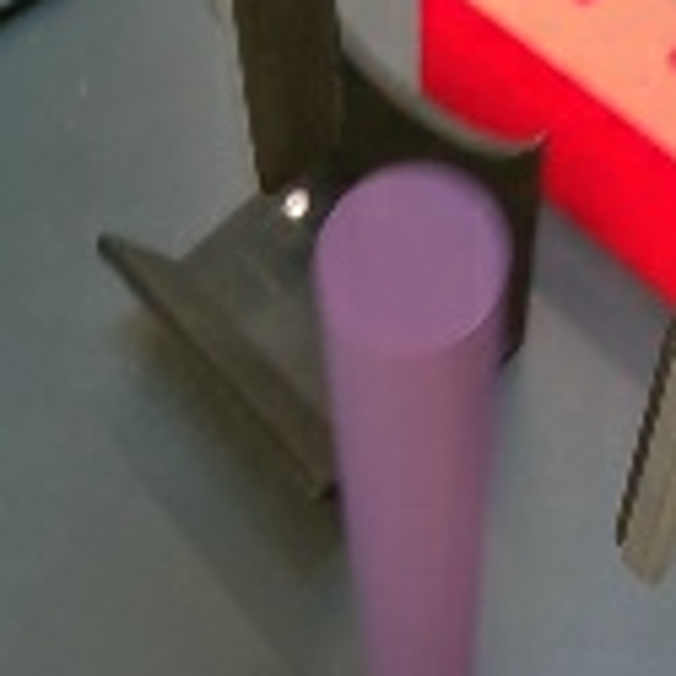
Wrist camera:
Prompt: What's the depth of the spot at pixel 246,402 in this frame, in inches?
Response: Looks like 10.8 inches.

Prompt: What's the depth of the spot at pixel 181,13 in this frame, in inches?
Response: Looks like 17.6 inches.

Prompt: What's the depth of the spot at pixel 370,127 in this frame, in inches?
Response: Looks like 13.1 inches.

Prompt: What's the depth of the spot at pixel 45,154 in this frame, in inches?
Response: Looks like 15.8 inches.

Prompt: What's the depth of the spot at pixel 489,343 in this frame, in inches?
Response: Looks like 5.6 inches.

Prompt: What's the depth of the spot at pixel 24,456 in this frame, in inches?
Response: Looks like 12.5 inches.

